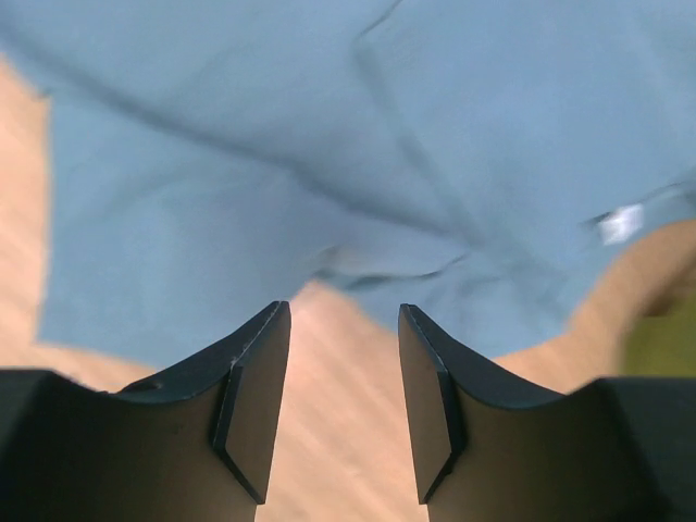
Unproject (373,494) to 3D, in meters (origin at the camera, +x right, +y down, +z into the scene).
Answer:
(0.017, 0.167, 0.303)

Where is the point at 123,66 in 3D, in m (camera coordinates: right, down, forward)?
(-0.115, -0.099, 0.215)

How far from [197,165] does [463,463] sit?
212 mm

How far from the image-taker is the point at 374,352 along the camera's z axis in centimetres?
28.4

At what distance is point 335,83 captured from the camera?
0.25m

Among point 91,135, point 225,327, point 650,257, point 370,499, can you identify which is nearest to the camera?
point 91,135

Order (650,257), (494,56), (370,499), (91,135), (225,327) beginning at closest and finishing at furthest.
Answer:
(91,135) < (225,327) < (494,56) < (370,499) < (650,257)

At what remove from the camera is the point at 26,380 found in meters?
0.03

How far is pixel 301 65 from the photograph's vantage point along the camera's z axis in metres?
0.24

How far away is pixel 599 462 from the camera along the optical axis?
37 mm

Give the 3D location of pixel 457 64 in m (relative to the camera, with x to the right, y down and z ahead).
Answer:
(0.068, -0.124, 0.268)

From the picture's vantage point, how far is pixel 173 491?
60 millimetres

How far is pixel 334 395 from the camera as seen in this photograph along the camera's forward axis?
0.28 metres

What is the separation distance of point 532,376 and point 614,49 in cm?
24.7

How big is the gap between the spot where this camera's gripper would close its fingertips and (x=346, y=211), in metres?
0.12

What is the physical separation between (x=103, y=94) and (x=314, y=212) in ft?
0.41

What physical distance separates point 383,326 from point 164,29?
211 millimetres

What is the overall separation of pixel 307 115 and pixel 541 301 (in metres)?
0.22

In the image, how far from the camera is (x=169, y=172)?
0.752ft

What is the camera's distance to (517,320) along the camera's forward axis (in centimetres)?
31.4

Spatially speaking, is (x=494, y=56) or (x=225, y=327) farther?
(x=494, y=56)

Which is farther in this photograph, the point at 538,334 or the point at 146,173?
the point at 538,334

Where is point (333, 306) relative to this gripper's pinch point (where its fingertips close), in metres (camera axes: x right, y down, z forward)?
(-0.008, 0.011, 0.121)

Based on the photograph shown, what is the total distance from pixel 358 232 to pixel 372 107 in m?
0.08

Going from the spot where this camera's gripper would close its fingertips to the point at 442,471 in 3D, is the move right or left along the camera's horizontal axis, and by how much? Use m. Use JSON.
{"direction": "right", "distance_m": 0.020}

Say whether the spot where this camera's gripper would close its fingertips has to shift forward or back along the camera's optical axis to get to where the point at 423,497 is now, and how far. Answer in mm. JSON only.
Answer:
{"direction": "back", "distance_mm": 50}

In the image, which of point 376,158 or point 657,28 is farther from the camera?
point 657,28
